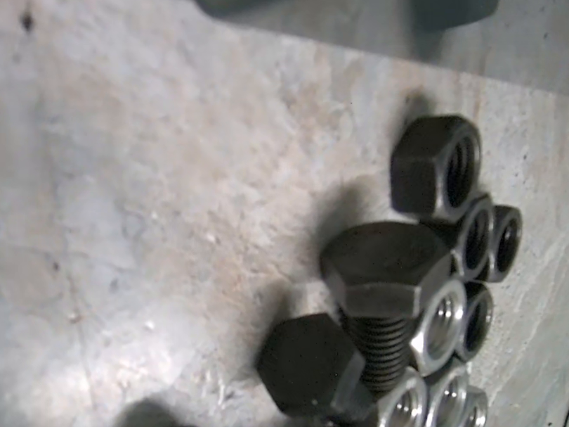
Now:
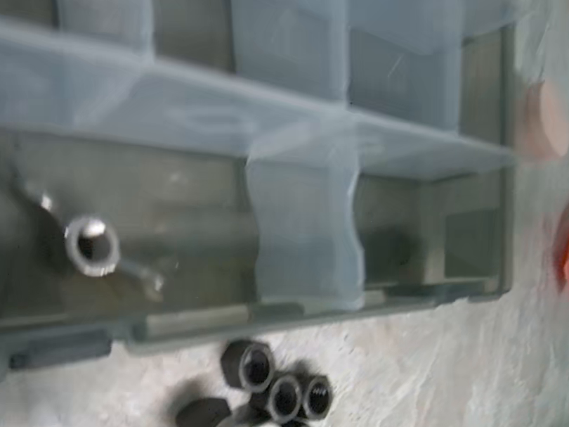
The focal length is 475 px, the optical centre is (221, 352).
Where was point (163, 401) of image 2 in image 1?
[305, 221]
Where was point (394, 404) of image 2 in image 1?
[540, 272]
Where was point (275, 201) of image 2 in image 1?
out of view
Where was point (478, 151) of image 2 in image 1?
out of view
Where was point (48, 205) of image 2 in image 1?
out of view
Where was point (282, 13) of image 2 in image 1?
out of view
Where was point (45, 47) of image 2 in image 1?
out of view
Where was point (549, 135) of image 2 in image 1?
out of view
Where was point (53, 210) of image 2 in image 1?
out of view
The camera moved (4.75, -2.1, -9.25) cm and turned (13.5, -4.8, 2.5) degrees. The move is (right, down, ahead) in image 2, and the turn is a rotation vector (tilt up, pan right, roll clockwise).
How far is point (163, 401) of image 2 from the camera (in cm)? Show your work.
Match in image 1: (305, 221)
Lens distortion: small, but non-square pixels can throw off triangulation
Estimated depth ≈ 19.0 cm
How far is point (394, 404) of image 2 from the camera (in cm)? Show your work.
Match in image 1: (540, 272)
Lens distortion: small
With the camera's turn undone = (540, 272) rotated by (-13.5, 4.8, -2.5) degrees = (594, 368)
Parallax in x = 594 - 394 = 200 px
Pixels from centre = 594 - 221 = 373 px
Depth = (focal length · move right - pixels from centre · move ahead) / parallax = (475 · 4.75 - 373 · (-9.25)) / 200 = (2256.25 - (-3450.25)) / 200 = 5706.5 / 200 = 28.5 cm
